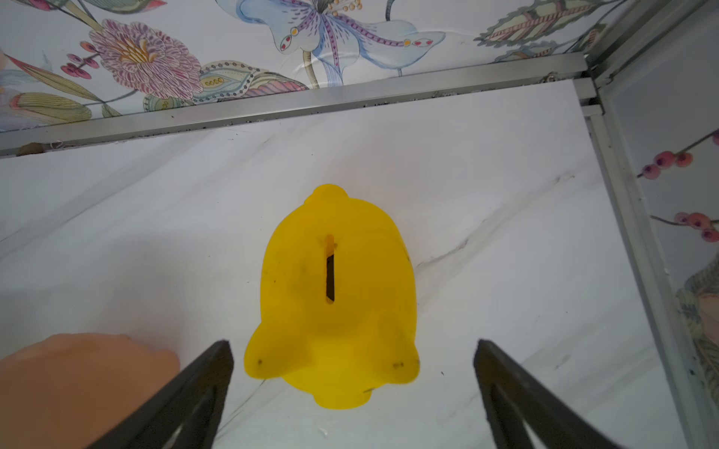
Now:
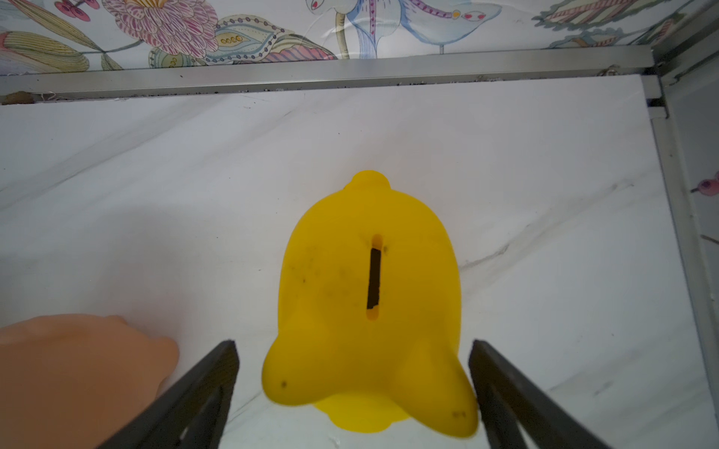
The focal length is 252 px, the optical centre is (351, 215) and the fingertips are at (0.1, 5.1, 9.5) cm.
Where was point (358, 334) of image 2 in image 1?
[319, 316]
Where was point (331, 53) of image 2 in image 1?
[303, 84]
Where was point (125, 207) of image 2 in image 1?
[126, 237]
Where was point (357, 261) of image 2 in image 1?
[314, 258]
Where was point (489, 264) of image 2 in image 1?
[452, 258]
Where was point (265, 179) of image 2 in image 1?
[248, 200]
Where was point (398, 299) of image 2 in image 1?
[352, 284]
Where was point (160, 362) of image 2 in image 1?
[161, 371]
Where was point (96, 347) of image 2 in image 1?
[106, 355]
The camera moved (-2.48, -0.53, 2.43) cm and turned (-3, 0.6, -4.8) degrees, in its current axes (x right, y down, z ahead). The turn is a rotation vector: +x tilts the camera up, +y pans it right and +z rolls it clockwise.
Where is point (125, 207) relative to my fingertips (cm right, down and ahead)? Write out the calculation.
Match in image 1: (126, 237)
Lens distortion: small
With the camera's turn undone = (126, 237) rotated by (3, -0.6, 4.8) degrees = (121, 205)
Shift in x = 121 - 125 = -4 px, too small to triangulate
Estimated depth ≈ 21.9 cm
Right of the camera = (x - centre x) * depth / focal length = (125 - 351) * 21.9 / 252 = -19.6 cm
Down from the camera = (y - centre y) * depth / focal length = (207 - 215) * 21.9 / 252 = -0.7 cm
From the fingertips = (right, down, depth) - fingertips = (-19.6, -0.7, 21.9) - (0.1, 5.1, 9.5) = (-19.7, -5.8, 12.4) cm
Is that point where the fingertips would close? no
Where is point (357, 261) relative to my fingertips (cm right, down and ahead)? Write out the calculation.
Match in image 1: (314, 258)
Lens distortion: small
With the camera's turn undone = (314, 258) rotated by (3, -0.6, 4.8) degrees = (309, 241)
Shift in x = 309 - 357 = -48 px
Pixels from centre = 309 - 351 = -42 px
Depth = (focal length * move right - pixels from centre * move ahead) / shift = (252 * (-2.48) - (-42) * 2.43) / (-48) = (-624.96 - (-102.06)) / (-48) = -522.9 / (-48) = 10.9 cm
Right of the camera = (x - centre x) * depth / focal length = (357 - 351) * 10.9 / 252 = 0.3 cm
Down from the camera = (y - centre y) * depth / focal length = (261 - 215) * 10.9 / 252 = 2.0 cm
From the fingertips = (right, down, depth) - fingertips = (0.3, 2.0, 10.9) - (0.1, 5.1, 9.5) = (0.2, -3.1, 1.4) cm
Is that point where the fingertips would close? no
